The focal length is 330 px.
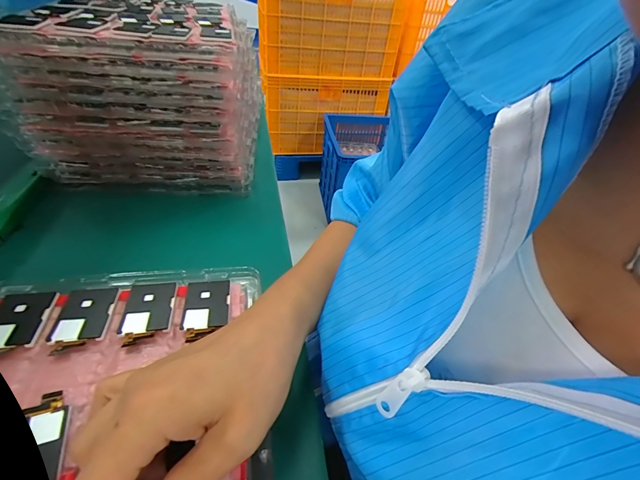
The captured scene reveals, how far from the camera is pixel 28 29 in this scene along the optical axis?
31.2 centimetres

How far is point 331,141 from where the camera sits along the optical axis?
1.456 m

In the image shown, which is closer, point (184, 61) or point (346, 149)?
point (184, 61)

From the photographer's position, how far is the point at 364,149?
1609 mm

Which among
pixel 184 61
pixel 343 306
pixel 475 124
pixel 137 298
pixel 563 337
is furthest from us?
pixel 184 61

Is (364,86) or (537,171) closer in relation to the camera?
(537,171)

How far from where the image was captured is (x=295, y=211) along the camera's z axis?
153.0 cm

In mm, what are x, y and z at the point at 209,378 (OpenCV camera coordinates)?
(-51, 64, 152)

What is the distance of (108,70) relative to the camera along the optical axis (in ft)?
1.115

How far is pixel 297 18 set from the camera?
4.188 ft

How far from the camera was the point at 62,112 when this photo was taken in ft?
1.158

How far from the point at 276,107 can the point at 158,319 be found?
1422 millimetres

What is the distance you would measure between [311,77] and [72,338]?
4.778ft

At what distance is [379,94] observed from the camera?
1547mm

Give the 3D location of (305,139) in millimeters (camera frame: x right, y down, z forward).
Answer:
(-71, -497, 1630)

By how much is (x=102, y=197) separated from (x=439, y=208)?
1.340 ft

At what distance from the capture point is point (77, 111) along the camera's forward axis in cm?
35.5

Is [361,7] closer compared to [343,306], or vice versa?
[343,306]

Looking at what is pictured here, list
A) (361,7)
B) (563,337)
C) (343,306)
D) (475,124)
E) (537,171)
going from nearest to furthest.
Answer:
1. (537,171)
2. (563,337)
3. (475,124)
4. (343,306)
5. (361,7)

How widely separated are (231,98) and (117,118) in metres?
0.128

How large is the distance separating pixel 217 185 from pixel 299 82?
3.909 ft

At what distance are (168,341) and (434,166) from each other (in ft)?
0.717

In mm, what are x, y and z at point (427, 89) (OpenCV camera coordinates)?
(64, -90, 195)
